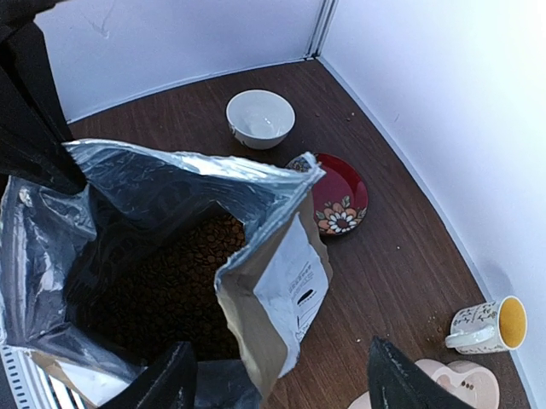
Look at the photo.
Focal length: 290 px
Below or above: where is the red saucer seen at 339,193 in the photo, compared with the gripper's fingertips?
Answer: above
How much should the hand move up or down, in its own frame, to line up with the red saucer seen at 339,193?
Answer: 3.9 inches down
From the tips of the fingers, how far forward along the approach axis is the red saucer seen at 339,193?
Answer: ~15.7 inches
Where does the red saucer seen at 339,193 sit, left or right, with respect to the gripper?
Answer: right
